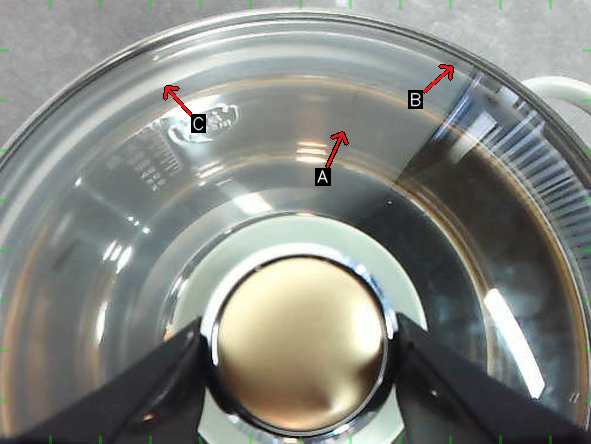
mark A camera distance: 18.0cm
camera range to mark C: 16.7cm
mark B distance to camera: 16.8cm
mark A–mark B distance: 4.0cm
